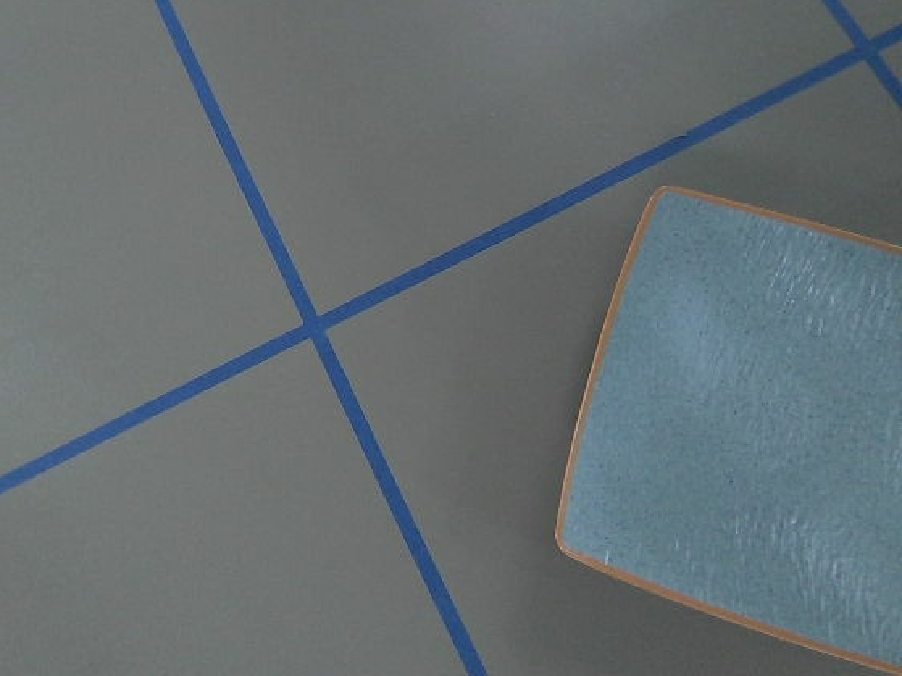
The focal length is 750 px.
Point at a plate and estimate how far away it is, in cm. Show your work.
Pixel: (743, 417)
Edges: (720, 616), (823, 227)
Apparent size = sqrt((823 - 720)**2 + (616 - 227)**2) = 402 px
Real size ~ 20.9 cm
Depth = focal length * real size / apparent size = 750 * 20.9 / 402 = 39.0 cm
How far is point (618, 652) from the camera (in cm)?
42.5
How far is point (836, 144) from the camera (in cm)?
47.7
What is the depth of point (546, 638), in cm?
43.0
